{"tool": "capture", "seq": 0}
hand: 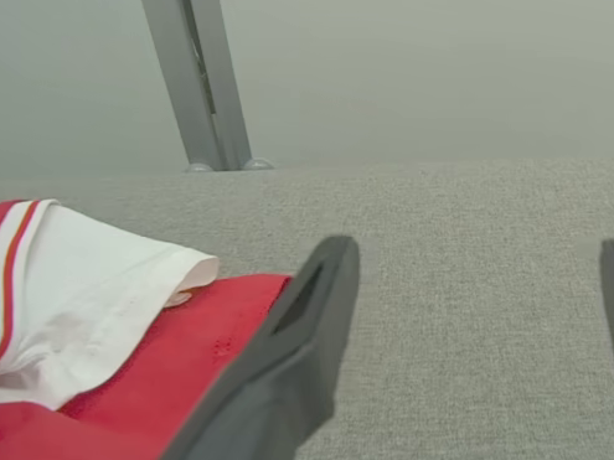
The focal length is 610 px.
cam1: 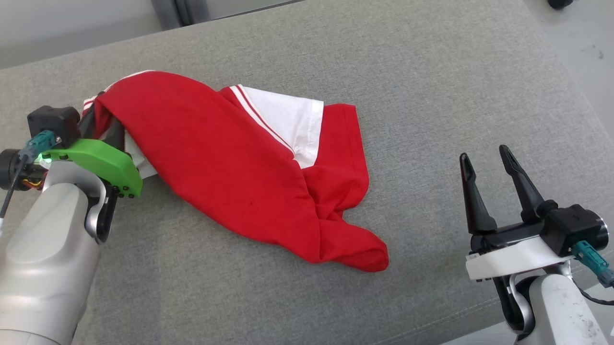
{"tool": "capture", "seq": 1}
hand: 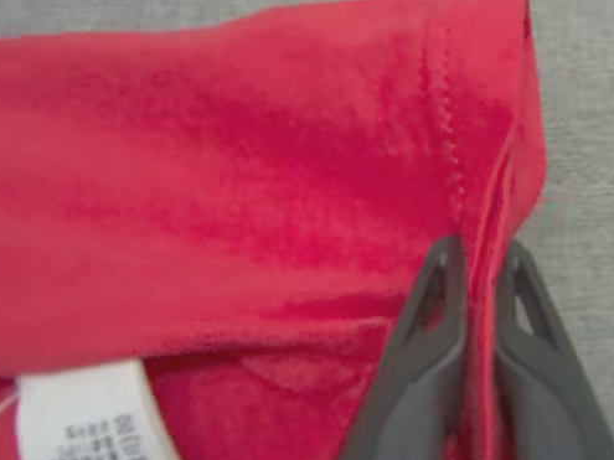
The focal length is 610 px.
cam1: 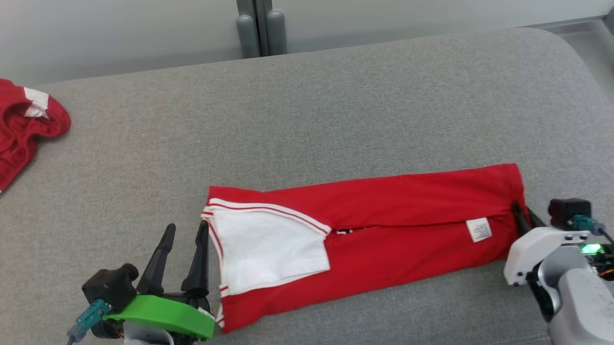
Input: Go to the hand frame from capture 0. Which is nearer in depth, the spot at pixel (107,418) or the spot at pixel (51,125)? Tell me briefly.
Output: Closer: the spot at pixel (107,418)
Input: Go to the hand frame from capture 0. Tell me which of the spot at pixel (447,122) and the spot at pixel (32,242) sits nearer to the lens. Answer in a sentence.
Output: The spot at pixel (32,242) is the nearer one.
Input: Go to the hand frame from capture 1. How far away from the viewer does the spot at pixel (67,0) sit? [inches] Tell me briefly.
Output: Roughly 7.0 inches.
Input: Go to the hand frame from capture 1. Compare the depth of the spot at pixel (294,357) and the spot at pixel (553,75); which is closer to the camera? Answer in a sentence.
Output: The spot at pixel (294,357) is closer.
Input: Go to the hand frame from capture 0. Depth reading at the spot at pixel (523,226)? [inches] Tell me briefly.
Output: 13.5 inches or so.
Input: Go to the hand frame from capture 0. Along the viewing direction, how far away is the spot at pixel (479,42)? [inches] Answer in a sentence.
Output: That's 26.3 inches.
